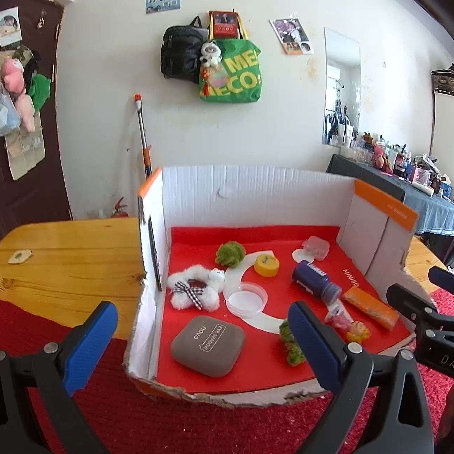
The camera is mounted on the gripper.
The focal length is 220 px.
If a vertical line is drawn on the image halfway between the yellow cap at (266, 264) and the white plush, is the white plush to its right or left?
1: left 2: right
1

Seen from the camera, does reaching the white plush from its right put the hand between the yellow cap at (266, 264) and the white plush?
1: yes 2: no
1

